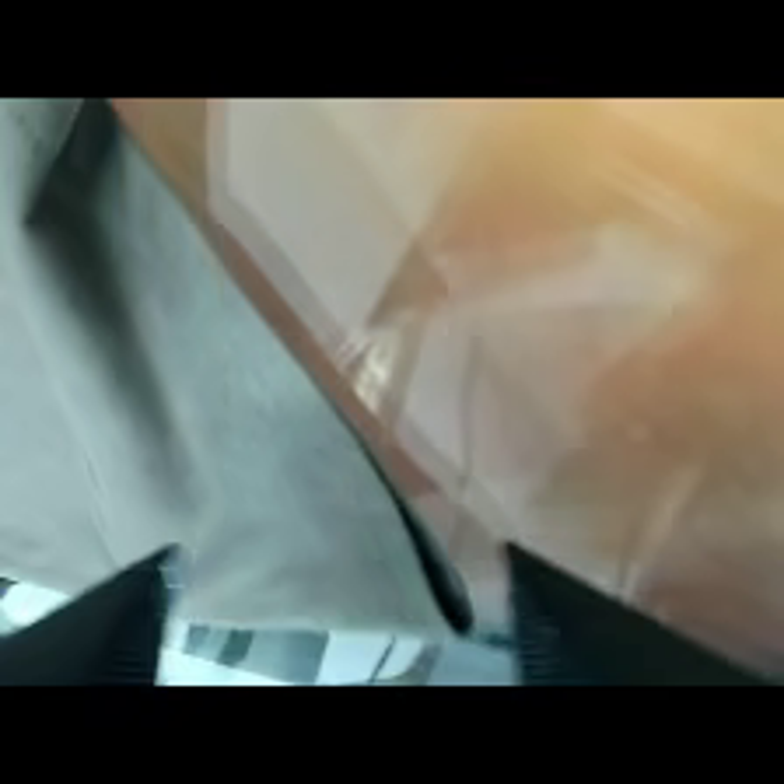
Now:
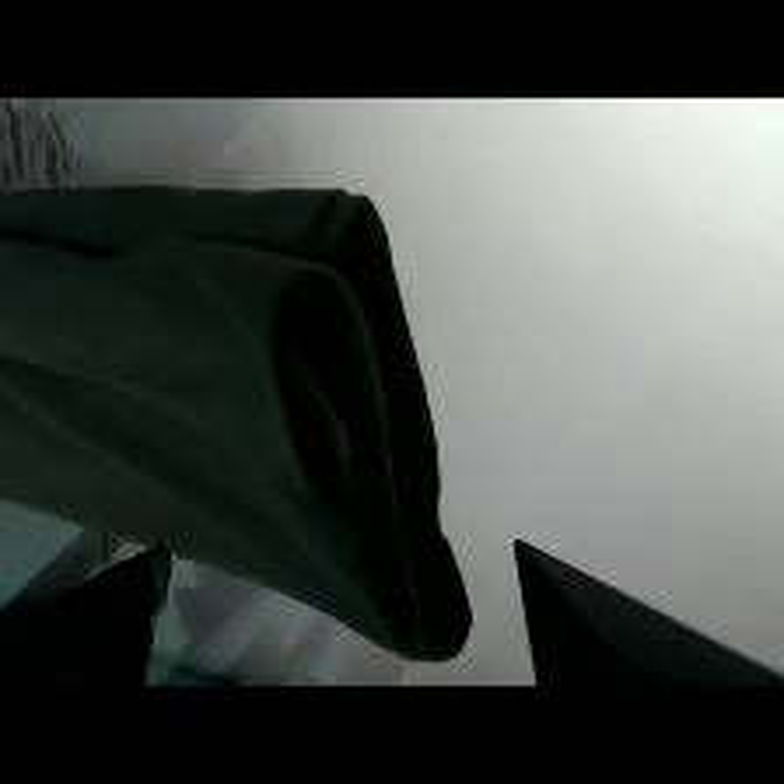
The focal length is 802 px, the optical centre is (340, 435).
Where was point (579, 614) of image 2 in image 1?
on the gripper
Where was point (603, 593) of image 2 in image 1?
on the gripper
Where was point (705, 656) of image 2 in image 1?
on the gripper
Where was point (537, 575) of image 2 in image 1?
on the gripper
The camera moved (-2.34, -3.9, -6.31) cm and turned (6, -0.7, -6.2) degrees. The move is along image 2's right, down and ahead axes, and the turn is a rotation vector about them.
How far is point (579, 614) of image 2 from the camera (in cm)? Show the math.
In image 1: it moves with the camera, so can't triangulate
Estimated depth ≈ 15.2 cm
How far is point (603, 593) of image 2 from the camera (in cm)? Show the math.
In image 1: it moves with the camera, so can't triangulate
Estimated depth ≈ 16.2 cm
